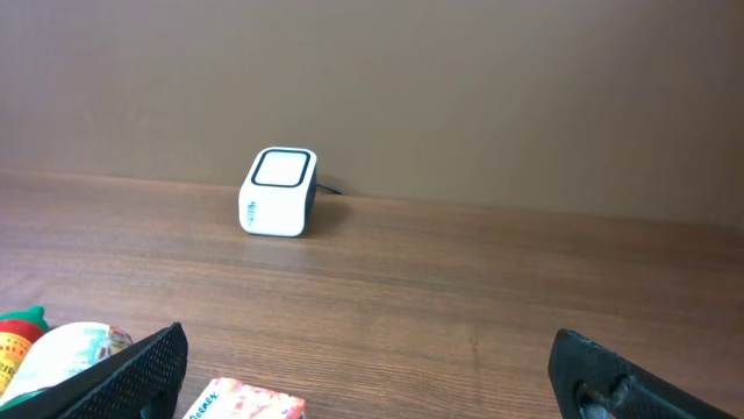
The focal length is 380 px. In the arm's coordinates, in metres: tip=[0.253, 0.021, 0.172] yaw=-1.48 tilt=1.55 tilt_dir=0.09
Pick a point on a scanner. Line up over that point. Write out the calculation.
Scanner: pixel (280, 192)
Going straight down, the gripper lands: below the picture
Gap right in the picture ≈ -0.113 m
Gap up in the picture ≈ 0.383 m
Picture right, in the arm's axes = (cos(yaw), sin(yaw)) = (cos(-1.48), sin(-1.48)) = (0.091, -0.996)
Picture up, in the arm's axes = (-sin(yaw), cos(yaw)) = (0.996, 0.091)
Move = gap right × picture right + gap up × picture up = -0.113 × (0.091, -0.996) + 0.383 × (0.996, 0.091) = (0.371, 0.147) m
New position = tip + move = (0.253, 0.021) + (0.371, 0.147) = (0.624, 0.168) m
Length of the move = √(0.371² + 0.147²) = 0.399 m
Lined up already (within 0.02 m)? 0.399 ≥ 0.02, so no
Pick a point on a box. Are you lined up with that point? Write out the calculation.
Box: pixel (238, 400)
Going straight down, the gripper lands: below the picture
Gap right in the picture ≈ -0.082 m
Gap up in the picture ≈ 0.102 m
Picture right, in the arm's axes = (cos(yaw), sin(yaw)) = (cos(-1.48), sin(-1.48)) = (0.091, -0.996)
Picture up, in the arm's axes = (-sin(yaw), cos(yaw)) = (0.996, 0.091)
Move = gap right × picture right + gap up × picture up = -0.082 × (0.091, -0.996) + 0.102 × (0.996, 0.091) = (0.094, 0.091) m
New position = tip + move = (0.253, 0.021) + (0.094, 0.091) = (0.347, 0.112) m
Length of the move = √(0.094² + 0.091²) = 0.131 m
Lined up (within 0.02 m)? 0.131 ≥ 0.02, so no
